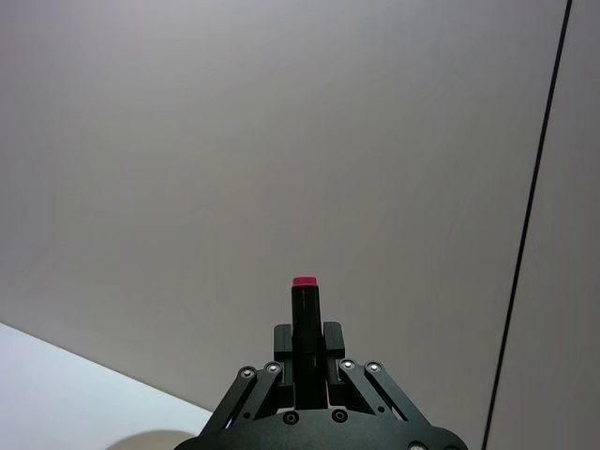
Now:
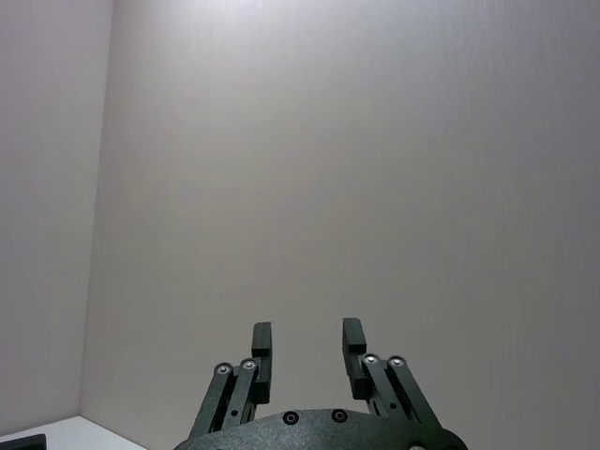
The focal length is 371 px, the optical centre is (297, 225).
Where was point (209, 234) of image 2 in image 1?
[116, 137]
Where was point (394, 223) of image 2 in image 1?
[293, 160]
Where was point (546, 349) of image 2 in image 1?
[383, 276]
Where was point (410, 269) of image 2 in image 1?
[299, 202]
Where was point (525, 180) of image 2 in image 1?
[401, 145]
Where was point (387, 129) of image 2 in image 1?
[303, 72]
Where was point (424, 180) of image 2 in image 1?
[325, 127]
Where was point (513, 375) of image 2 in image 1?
[357, 293]
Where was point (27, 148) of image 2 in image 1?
out of view
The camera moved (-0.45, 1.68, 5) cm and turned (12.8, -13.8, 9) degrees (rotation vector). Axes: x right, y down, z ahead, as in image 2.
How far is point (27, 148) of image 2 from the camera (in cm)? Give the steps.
Same point in image 1: out of view, so can't triangulate
Depth ≈ 59.4 cm
